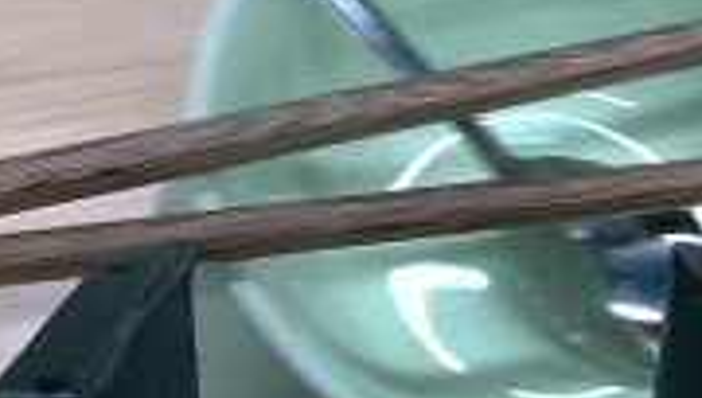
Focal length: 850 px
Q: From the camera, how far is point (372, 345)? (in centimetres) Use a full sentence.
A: Point (372, 345) is at a depth of 16.3 cm.
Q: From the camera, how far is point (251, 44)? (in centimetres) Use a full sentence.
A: Point (251, 44) is at a depth of 14.2 cm.
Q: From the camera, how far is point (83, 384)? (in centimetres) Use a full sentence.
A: Point (83, 384) is at a depth of 6.8 cm.
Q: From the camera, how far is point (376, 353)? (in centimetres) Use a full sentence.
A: Point (376, 353) is at a depth of 16.2 cm.
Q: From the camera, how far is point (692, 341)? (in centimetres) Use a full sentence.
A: Point (692, 341) is at a depth of 9.1 cm.
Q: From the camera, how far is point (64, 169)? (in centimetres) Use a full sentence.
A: Point (64, 169) is at a depth of 10.2 cm.
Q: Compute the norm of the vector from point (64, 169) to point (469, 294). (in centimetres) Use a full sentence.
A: The 3D distance between point (64, 169) and point (469, 294) comes to 9.3 cm.
